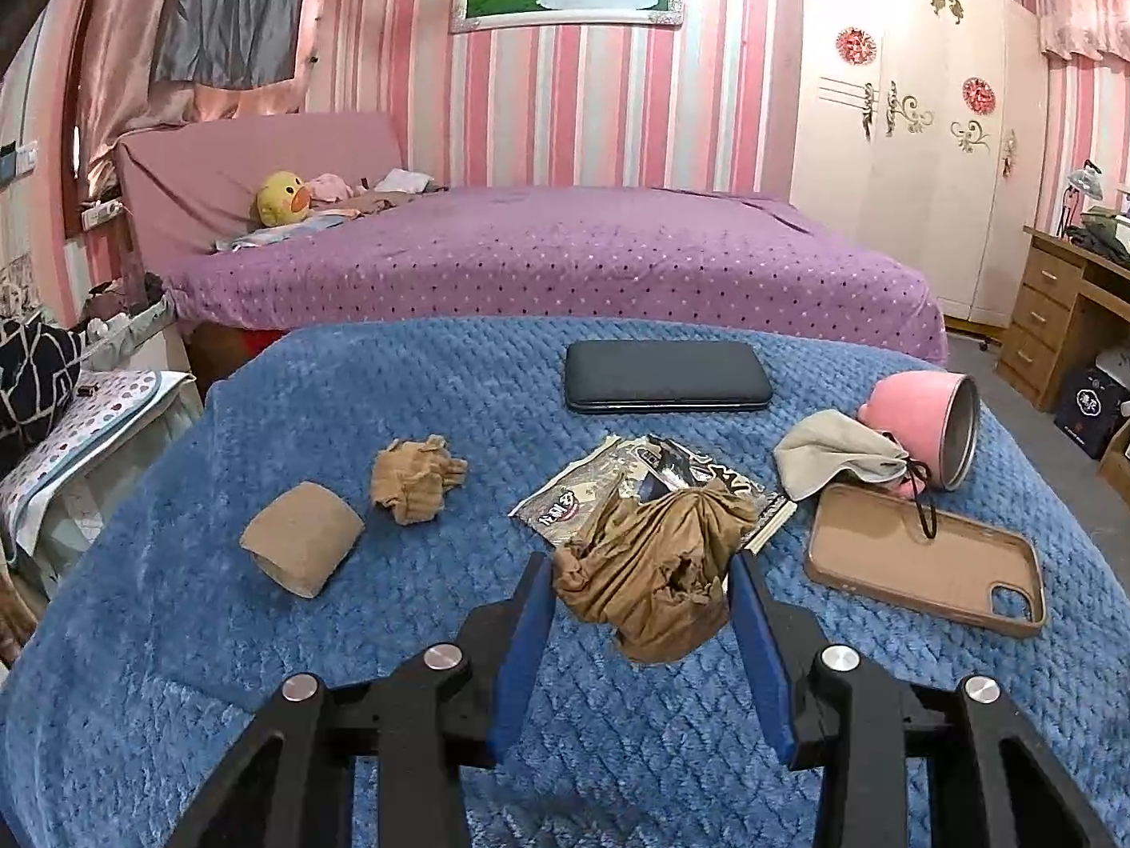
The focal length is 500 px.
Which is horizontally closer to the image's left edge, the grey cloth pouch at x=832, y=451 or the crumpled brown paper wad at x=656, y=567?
the crumpled brown paper wad

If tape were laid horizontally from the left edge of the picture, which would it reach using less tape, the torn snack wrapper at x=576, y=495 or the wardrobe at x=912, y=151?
the torn snack wrapper

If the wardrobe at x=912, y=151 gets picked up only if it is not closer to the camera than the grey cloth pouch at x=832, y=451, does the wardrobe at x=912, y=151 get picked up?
yes

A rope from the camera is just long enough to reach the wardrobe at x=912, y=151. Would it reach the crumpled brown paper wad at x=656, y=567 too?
yes

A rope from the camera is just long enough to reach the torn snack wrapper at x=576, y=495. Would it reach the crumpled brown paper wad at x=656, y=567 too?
yes

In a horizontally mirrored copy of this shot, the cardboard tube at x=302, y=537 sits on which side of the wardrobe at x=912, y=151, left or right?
right

